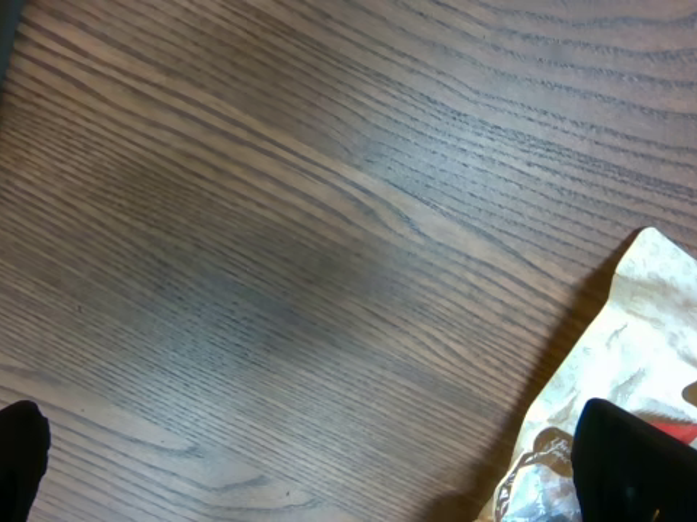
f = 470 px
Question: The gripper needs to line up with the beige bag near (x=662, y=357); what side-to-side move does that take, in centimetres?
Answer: right: 15.0

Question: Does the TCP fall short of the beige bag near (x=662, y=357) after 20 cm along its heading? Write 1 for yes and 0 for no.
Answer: 0

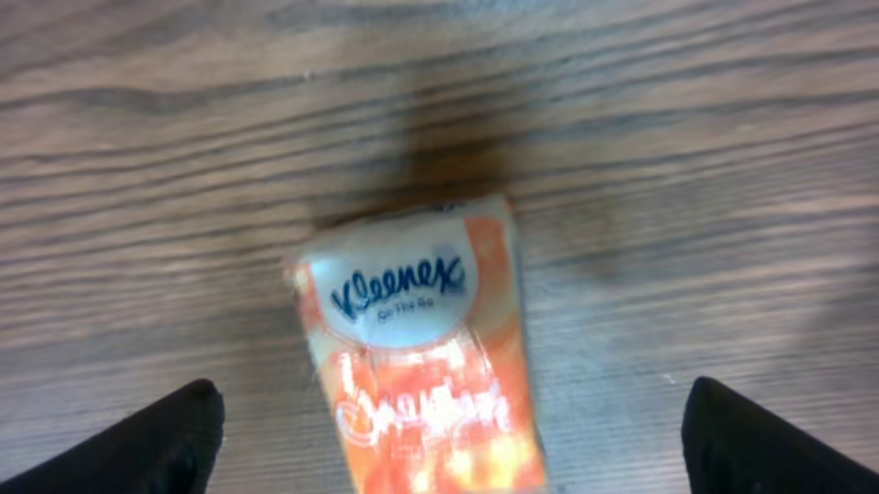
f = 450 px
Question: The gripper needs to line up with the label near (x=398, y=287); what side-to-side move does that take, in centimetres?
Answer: left: 0.8

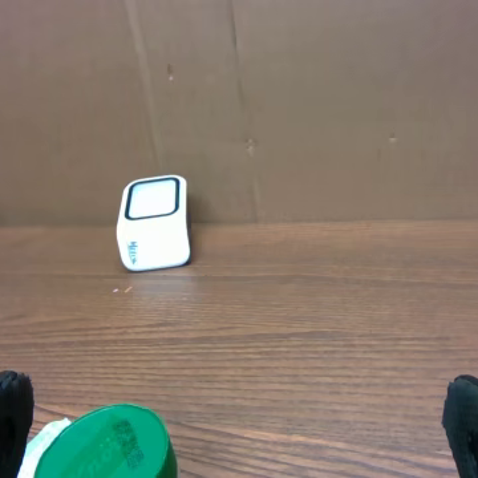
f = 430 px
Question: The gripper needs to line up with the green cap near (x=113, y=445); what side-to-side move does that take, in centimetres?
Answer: left: 6.4

